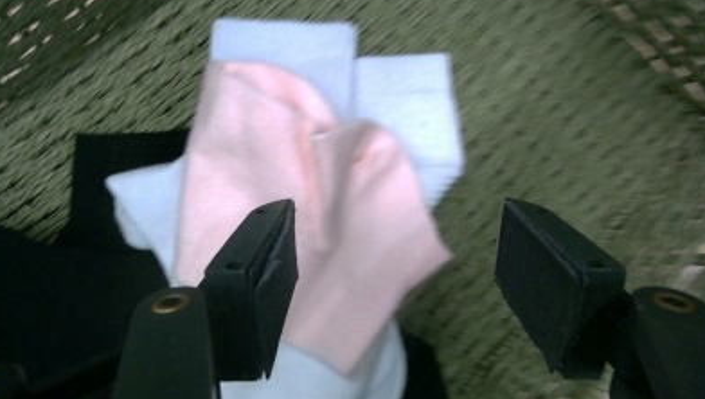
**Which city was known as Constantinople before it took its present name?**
Istanbul

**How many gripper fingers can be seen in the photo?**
Two gripper fingers can be seen.

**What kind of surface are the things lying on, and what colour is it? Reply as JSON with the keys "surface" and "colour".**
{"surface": "woven, basket-like material", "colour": "green"}

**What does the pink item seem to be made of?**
Soft knitted fabric

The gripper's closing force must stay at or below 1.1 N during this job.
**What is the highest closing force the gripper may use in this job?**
The gripper may use a closing force of up to 1.1 N.

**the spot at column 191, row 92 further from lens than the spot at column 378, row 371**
yes

